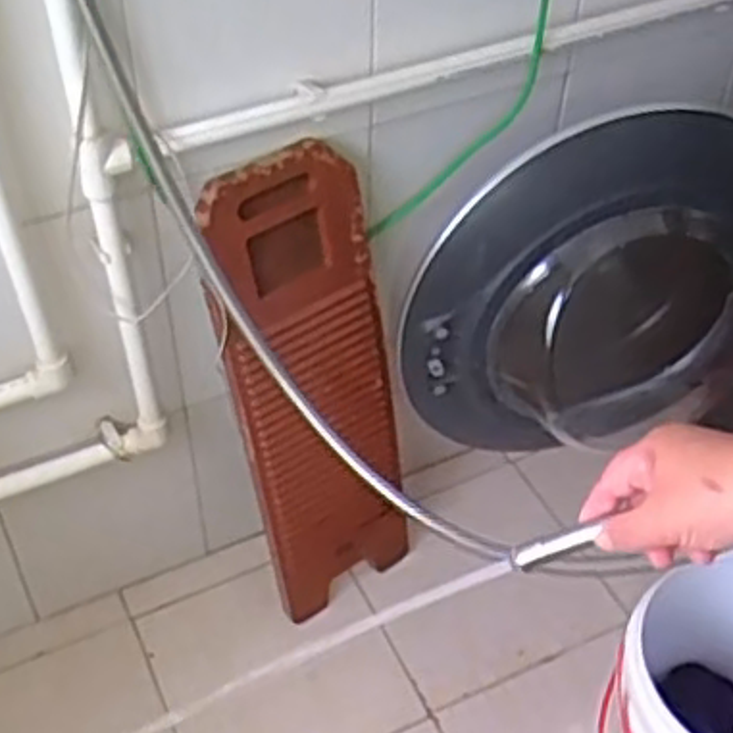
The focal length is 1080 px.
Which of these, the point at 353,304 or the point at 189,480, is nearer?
the point at 353,304

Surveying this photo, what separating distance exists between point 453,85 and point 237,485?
62.4 centimetres

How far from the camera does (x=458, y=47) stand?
1.15 metres

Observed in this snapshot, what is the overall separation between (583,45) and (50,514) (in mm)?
881

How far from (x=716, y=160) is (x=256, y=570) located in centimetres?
79.2

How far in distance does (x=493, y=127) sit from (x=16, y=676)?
923 mm

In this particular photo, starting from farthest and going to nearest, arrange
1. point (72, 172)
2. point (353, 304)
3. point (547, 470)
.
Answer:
point (547, 470) → point (353, 304) → point (72, 172)

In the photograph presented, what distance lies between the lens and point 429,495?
5.312 feet

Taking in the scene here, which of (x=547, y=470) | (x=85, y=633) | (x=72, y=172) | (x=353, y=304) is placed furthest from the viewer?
(x=547, y=470)

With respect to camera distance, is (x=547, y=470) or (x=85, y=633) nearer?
(x=85, y=633)

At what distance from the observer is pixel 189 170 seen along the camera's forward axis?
107.5 cm

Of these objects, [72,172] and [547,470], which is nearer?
[72,172]

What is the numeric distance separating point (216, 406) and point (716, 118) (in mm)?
676

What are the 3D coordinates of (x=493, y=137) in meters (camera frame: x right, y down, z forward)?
(0.145, -0.264, 1.263)

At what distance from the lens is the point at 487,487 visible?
1.61 meters

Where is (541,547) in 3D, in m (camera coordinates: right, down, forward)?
(0.098, 0.102, 0.616)

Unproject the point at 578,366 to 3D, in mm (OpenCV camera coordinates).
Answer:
(262, 0, 1365)

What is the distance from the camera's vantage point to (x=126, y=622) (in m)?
1.45

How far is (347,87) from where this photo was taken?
3.621ft

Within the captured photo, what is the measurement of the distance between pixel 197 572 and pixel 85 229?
24.23 inches

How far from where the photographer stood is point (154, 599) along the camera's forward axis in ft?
4.87

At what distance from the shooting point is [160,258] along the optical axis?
3.709 feet

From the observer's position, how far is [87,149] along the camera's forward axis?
1.00m
